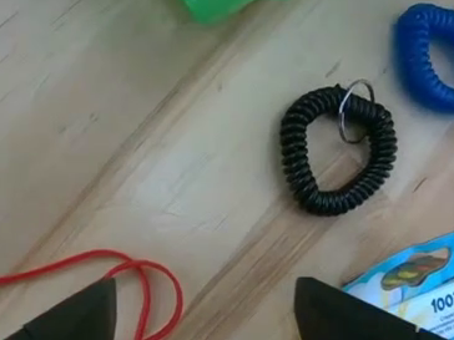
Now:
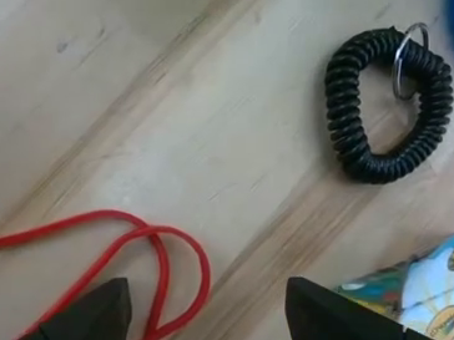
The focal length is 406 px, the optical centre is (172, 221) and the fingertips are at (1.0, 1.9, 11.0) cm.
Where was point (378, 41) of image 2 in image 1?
[322, 99]
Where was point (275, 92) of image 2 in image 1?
[237, 146]
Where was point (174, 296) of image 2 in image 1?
[155, 314]
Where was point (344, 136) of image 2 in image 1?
[297, 179]
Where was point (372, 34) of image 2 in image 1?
[317, 93]
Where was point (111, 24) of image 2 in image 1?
[100, 108]
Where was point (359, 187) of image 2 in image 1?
[317, 218]
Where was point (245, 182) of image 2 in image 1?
[213, 221]
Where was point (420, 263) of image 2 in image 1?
[352, 286]
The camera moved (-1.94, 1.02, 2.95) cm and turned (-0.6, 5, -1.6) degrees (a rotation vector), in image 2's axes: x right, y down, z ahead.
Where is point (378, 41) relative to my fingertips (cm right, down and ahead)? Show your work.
Same point in image 1: (322, 99)
Lens distortion: small
Corrected for the turn = (322, 99) rotated by (0.6, -5, 1.6) degrees = (287, 101)
Parallax in x = 287 - 378 = -91 px
Pixels from centre = 287 - 172 = 115 px
Depth = (focal length * move right - pixels from centre * move ahead) / parallax = (406 * (-1.94) - 115 * 2.95) / (-91) = (-787.64 - 339.25) / (-91) = -1126.89 / (-91) = 12.4 cm
Right of the camera = (x - centre x) * depth / focal length = (378 - 172) * 12.4 / 406 = 6.3 cm
Down from the camera = (y - centre y) * depth / focal length = (41 - 221) * 12.4 / 406 = -5.5 cm
From the fingertips = (right, down, depth) - fingertips = (6.3, -5.5, 12.4) - (1.0, 1.9, 11.0) = (5.3, -7.4, 1.4) cm
Would closing now pinch that exact spot? no
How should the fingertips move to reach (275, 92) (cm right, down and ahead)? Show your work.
Same point in image 1: (237, 146)
Lens distortion: small
Corrected for the turn = (237, 146) rotated by (0.6, -5, 1.6) degrees = (203, 144)
Parallax in x = 203 - 275 = -72 px
Pixels from centre = 203 - 172 = 31 px
Depth = (focal length * move right - pixels from centre * move ahead) / parallax = (406 * (-1.94) - 31 * 2.95) / (-72) = (-787.64 - 91.45) / (-72) = -879.09 / (-72) = 12.2 cm
Right of the camera = (x - centre x) * depth / focal length = (275 - 172) * 12.2 / 406 = 3.1 cm
Down from the camera = (y - centre y) * depth / focal length = (92 - 221) * 12.2 / 406 = -3.9 cm
From the fingertips = (right, down, depth) - fingertips = (3.1, -3.9, 12.2) - (1.0, 1.9, 11.0) = (2.1, -5.8, 1.2) cm
Would closing now pinch that exact spot? no
